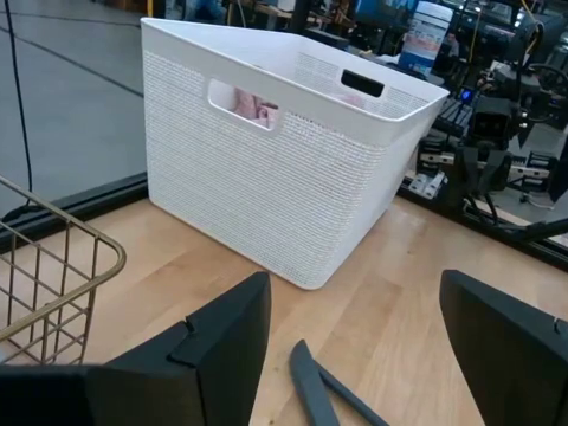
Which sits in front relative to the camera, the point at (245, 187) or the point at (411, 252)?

point at (245, 187)

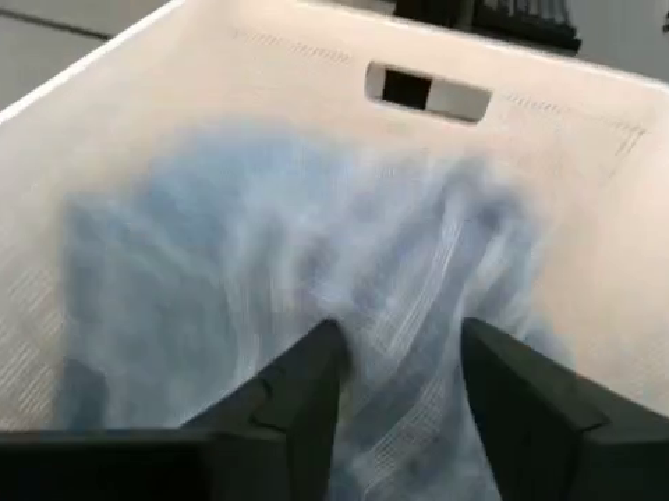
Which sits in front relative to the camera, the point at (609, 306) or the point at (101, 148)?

point at (101, 148)

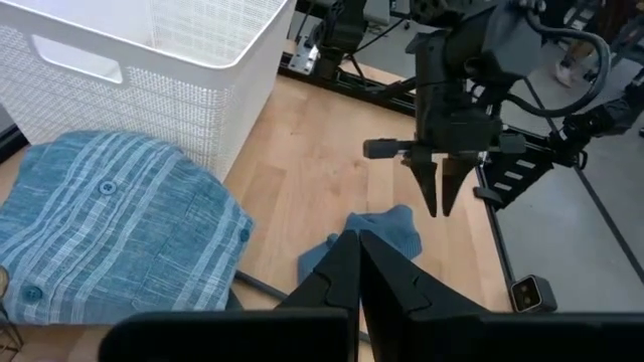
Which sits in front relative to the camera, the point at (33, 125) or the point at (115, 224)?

point at (115, 224)

